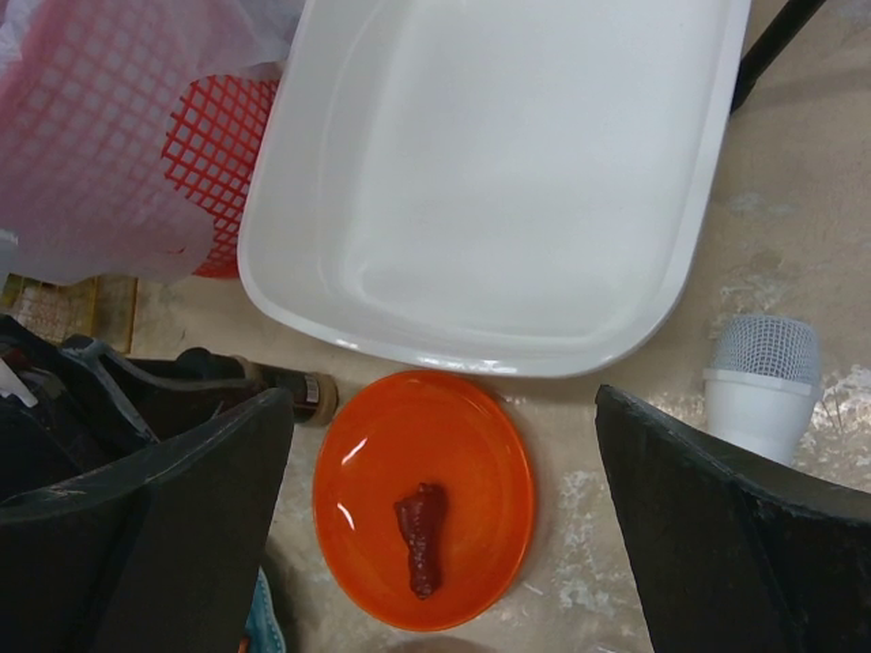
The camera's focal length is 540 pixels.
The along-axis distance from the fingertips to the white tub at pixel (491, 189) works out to 22.6cm.
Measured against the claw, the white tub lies right.
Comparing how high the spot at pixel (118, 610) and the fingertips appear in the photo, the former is lower.
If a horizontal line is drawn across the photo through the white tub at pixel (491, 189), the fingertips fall below it.
